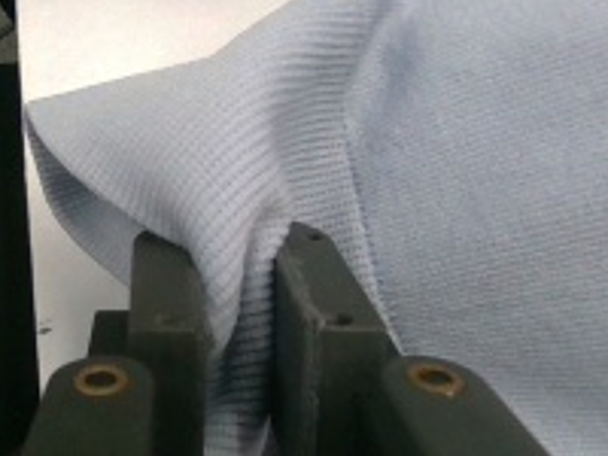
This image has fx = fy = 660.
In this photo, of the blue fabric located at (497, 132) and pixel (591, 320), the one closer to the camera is pixel (591, 320).
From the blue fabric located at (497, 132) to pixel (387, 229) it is 3.7 cm.
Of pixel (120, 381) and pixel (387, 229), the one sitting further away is pixel (387, 229).
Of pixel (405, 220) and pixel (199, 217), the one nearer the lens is pixel (199, 217).
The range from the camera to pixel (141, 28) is 18.2 cm.
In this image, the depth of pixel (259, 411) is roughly 9.4 cm.
